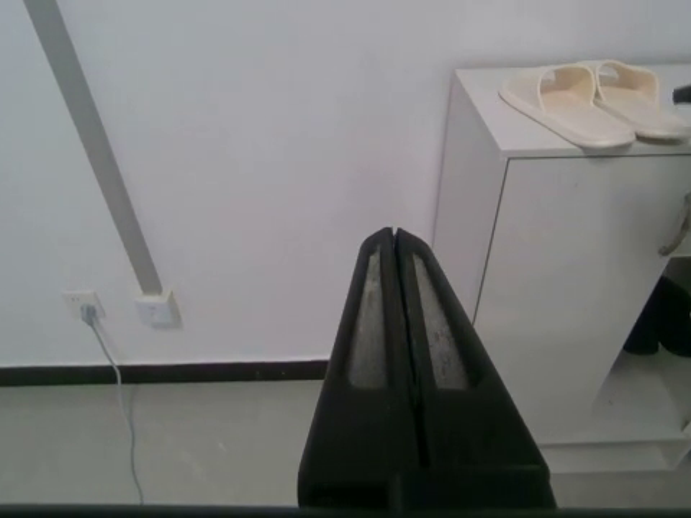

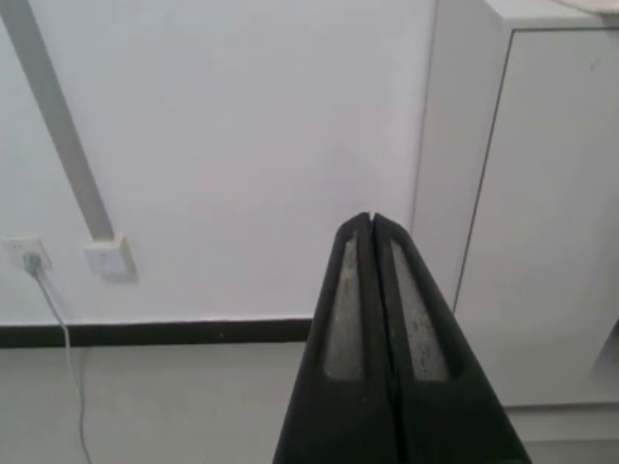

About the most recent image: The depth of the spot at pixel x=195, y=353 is 0.928 m.
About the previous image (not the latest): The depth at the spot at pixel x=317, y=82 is 0.631 m.
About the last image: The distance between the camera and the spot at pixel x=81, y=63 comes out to 0.635 m.
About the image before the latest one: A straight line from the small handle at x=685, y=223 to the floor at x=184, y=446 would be 0.890 m long.
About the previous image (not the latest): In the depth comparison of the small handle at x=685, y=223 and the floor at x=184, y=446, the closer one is the small handle.
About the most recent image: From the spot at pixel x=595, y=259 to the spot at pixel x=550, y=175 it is 0.142 m.
